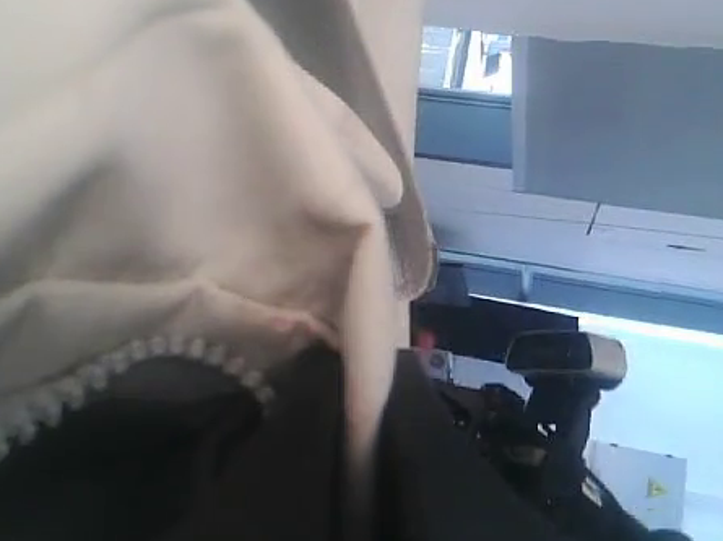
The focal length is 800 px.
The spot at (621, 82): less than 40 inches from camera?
Nope

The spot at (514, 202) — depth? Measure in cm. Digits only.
269.7

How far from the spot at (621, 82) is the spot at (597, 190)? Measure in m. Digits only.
0.633

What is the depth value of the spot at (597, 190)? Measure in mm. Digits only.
2197

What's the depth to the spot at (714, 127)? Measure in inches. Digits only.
67.9

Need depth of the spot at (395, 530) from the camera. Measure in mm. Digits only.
79

